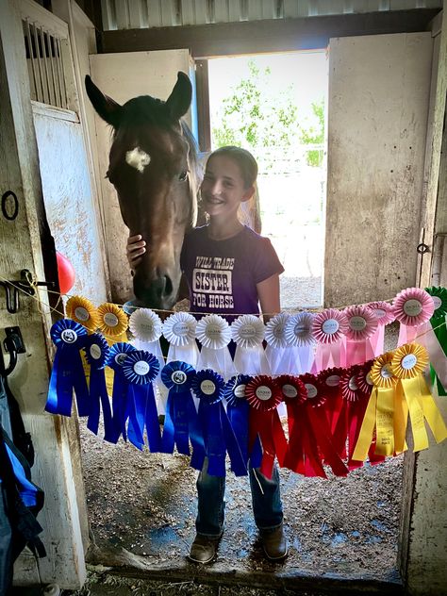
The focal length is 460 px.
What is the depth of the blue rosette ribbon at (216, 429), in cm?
152.4
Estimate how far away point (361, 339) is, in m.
1.410
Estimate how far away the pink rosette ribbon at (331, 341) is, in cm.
141.3
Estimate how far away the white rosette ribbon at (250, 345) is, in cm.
148.6
